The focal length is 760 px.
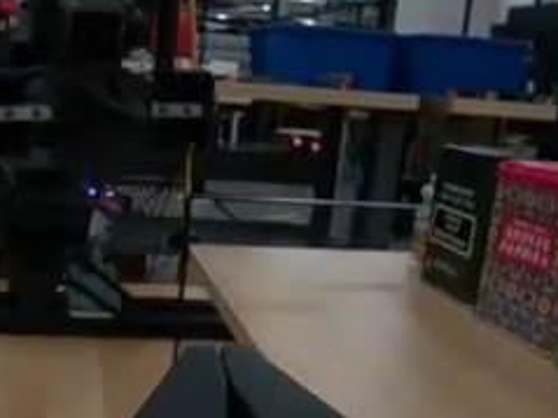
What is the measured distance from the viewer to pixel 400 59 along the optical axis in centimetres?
275.4

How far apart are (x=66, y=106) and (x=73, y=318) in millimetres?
262

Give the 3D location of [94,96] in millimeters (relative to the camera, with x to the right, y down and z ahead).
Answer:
(-130, -79, 526)

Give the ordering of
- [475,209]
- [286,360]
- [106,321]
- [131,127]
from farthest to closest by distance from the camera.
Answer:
[106,321] → [131,127] → [475,209] → [286,360]

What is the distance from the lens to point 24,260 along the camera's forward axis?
70.9cm

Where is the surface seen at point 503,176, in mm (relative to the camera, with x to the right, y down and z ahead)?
(106, -15, 394)

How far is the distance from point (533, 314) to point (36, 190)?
461 millimetres

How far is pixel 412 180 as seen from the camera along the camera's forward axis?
2.73 m

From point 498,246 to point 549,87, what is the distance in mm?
2767

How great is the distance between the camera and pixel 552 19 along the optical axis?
14.253ft

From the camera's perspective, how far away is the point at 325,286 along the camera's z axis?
0.45 meters

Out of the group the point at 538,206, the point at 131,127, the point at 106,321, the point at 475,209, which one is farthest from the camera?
the point at 106,321

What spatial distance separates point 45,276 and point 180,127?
229mm

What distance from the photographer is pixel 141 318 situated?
74.1 centimetres

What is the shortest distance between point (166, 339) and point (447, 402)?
472 mm

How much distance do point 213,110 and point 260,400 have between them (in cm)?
53.2

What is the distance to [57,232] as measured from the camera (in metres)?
0.71

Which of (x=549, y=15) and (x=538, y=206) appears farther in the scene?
(x=549, y=15)

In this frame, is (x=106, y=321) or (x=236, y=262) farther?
(x=106, y=321)

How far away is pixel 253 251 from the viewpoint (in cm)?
51.3

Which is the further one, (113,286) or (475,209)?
(113,286)

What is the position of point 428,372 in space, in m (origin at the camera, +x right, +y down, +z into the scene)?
(0.061, 0.069, 0.330)

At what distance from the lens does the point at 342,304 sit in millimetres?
412
